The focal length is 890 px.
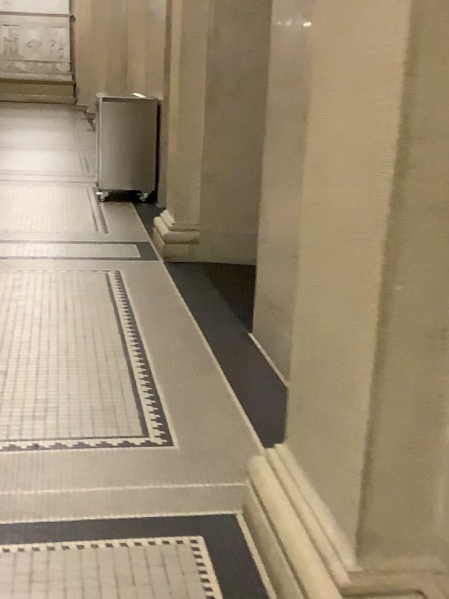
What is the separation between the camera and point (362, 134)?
6.68 feet

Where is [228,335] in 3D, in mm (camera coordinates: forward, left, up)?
(4430, -18, -181)

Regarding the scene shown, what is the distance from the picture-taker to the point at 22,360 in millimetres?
3916

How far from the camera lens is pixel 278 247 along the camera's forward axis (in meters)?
4.19

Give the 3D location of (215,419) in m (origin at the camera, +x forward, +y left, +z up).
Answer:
(3.38, 0.03, -0.46)

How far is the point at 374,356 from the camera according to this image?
184cm

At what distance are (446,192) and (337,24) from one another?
0.58 m

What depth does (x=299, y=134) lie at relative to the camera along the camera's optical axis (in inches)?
157

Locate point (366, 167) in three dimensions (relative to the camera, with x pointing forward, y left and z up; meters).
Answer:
(2.03, -0.32, 0.30)

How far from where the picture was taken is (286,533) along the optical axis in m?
2.30

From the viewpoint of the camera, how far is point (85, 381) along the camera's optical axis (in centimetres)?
370

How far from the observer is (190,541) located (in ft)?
8.21

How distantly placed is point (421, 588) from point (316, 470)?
41 cm

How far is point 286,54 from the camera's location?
409cm
